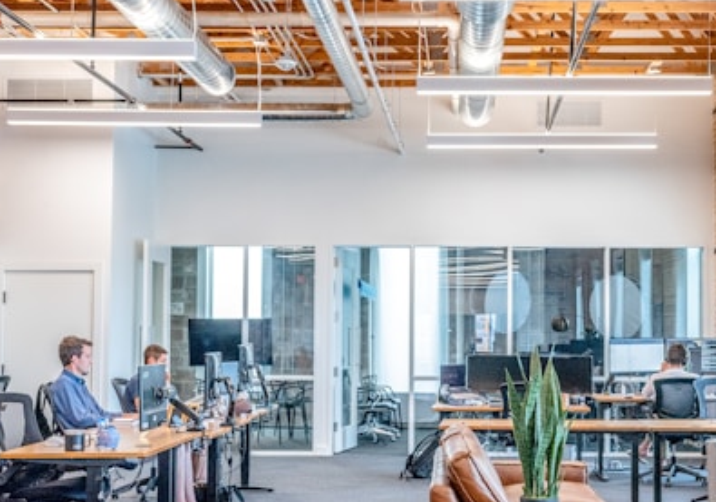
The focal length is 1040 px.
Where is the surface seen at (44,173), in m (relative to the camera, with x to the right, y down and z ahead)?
(-3.17, -0.79, 10.85)

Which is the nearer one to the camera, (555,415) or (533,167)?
(555,415)

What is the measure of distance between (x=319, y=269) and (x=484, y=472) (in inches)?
281

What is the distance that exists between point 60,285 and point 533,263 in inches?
201

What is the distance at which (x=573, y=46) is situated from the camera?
8.76 meters

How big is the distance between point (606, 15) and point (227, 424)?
5308mm

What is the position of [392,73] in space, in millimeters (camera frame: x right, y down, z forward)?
(385, -1963, 11595)

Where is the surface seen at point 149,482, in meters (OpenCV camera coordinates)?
(-1.63, 1.82, 8.25)

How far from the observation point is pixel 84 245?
1071 cm

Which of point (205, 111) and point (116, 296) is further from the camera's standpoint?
point (116, 296)

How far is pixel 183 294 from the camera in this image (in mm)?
12246

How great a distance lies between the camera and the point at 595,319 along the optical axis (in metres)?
11.7

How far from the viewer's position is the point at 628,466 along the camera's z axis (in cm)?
1048

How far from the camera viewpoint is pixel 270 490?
898 centimetres

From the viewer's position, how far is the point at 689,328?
11.5 metres

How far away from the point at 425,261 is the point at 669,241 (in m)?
2.79

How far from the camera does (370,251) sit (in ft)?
40.3

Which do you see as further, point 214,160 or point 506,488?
point 214,160

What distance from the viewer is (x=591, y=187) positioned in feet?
38.4

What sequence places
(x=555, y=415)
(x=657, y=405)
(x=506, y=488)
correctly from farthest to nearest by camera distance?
(x=657, y=405), (x=506, y=488), (x=555, y=415)

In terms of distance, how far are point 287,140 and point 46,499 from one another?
7.02 meters

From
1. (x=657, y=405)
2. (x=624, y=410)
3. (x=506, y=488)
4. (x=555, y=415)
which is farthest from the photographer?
(x=624, y=410)

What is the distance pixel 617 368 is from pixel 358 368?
3.15 metres
